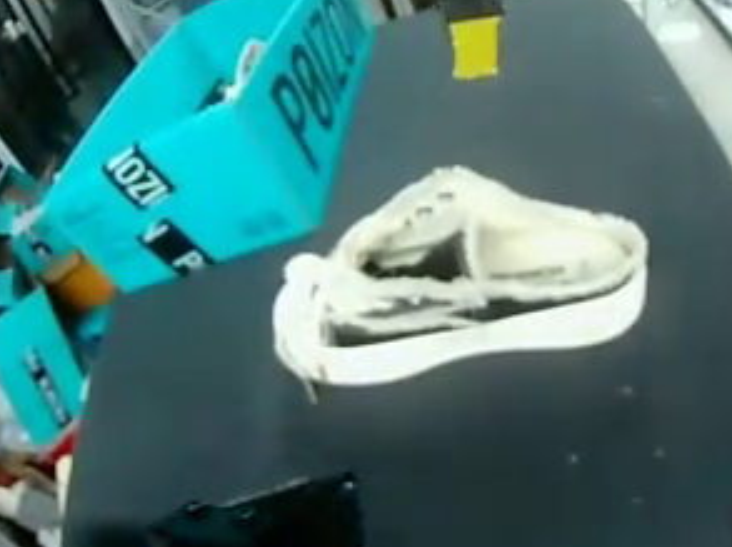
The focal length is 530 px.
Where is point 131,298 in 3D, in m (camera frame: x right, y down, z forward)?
(-0.290, 0.025, 0.595)

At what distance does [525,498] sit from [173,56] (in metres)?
0.74

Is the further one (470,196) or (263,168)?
(263,168)

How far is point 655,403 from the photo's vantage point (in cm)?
27.3

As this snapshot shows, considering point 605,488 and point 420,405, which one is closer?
point 605,488

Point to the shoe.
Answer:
(465, 273)

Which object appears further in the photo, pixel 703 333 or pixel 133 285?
pixel 133 285

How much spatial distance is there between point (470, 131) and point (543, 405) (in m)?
0.30

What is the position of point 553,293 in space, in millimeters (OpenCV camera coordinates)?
(106, 11, 286)

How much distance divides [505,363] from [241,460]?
218mm

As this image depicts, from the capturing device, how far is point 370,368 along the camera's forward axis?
36.2cm

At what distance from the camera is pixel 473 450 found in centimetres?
31.1

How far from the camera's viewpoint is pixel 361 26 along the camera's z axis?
68.3cm

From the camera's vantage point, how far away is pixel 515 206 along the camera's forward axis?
1.052 feet

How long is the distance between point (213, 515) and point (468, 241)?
10.14 inches

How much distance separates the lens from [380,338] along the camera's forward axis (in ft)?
1.13

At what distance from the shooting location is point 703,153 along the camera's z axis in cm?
36.9

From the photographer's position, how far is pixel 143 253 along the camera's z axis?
54.3 centimetres
